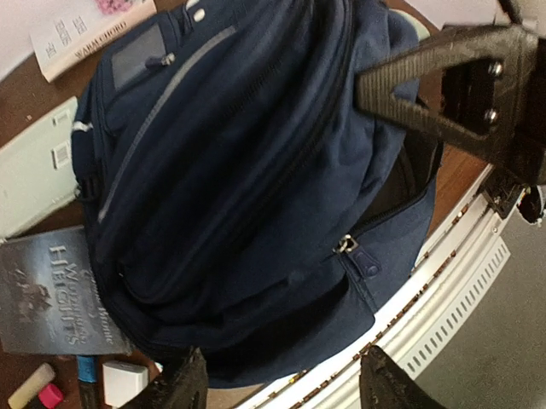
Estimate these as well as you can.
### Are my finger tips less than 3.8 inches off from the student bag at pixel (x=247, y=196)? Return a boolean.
True

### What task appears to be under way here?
A gripper seems to be handling or opening the backpack.

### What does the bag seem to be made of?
It seems to be made of woven fabric.

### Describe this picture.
A navy blue backpack lies on a brown surface among books and small items, with a black gripper arm reaching in from the right and dark gripper fingers at the bottom edge.

